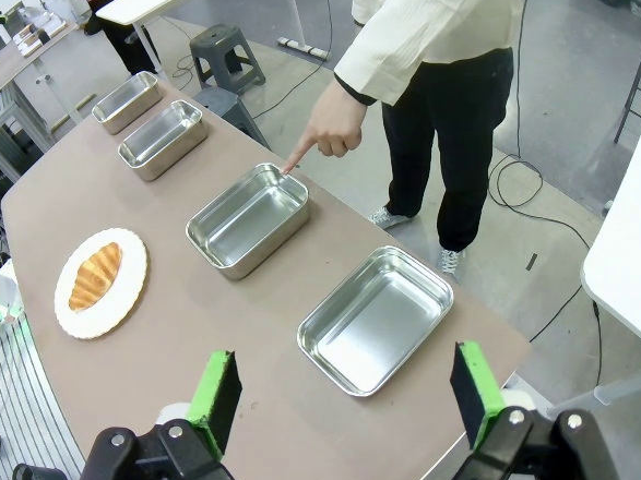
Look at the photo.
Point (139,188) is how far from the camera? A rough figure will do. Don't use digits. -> Seventy-six centimetres
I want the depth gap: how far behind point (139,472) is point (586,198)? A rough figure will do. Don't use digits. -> One hundred forty-six centimetres
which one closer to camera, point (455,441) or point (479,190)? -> Point (455,441)
